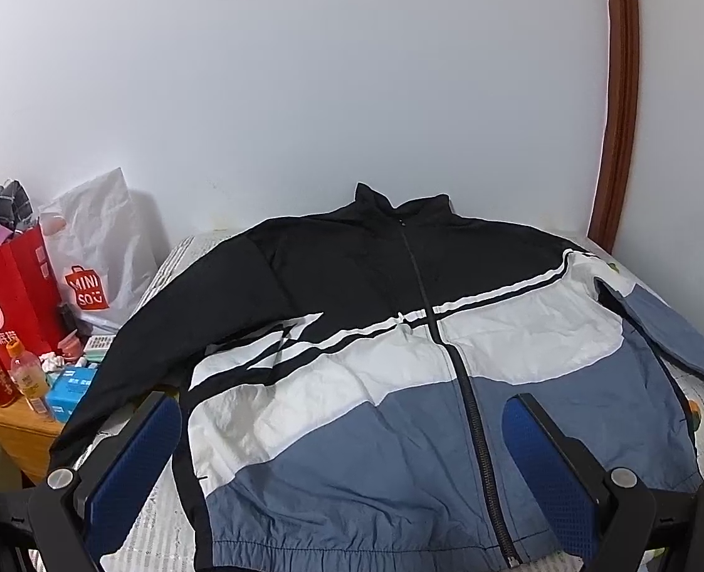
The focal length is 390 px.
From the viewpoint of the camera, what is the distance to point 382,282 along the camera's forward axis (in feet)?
1.867

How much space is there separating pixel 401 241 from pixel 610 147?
55.6 cm

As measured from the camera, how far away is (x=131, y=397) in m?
0.335

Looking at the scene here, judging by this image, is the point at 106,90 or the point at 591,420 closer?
the point at 591,420

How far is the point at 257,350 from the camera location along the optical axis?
1.342 ft

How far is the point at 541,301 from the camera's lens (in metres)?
0.533

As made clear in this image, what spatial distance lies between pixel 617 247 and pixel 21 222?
1.314m

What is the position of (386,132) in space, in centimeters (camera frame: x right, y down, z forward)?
(6.6, -28.9, 69.0)

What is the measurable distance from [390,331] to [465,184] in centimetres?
44.7

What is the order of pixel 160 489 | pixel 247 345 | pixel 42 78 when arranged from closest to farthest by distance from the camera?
pixel 160 489 < pixel 247 345 < pixel 42 78

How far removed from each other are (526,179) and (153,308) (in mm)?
753

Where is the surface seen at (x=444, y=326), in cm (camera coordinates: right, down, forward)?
(11.8, 5.1, 48.1)

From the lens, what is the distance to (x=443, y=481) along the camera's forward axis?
272mm

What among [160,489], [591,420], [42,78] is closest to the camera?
[160,489]

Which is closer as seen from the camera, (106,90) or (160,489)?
(160,489)

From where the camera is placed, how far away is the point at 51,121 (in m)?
0.580

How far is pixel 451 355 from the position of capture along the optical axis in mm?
394

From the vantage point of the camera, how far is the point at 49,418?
48.4 cm

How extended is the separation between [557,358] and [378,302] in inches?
9.67

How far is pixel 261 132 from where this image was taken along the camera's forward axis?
0.667 meters

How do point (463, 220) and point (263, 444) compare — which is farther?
point (463, 220)

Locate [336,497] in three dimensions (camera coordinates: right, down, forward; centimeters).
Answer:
(-1.1, 16.5, 27.0)

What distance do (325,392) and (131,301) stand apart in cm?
51.4
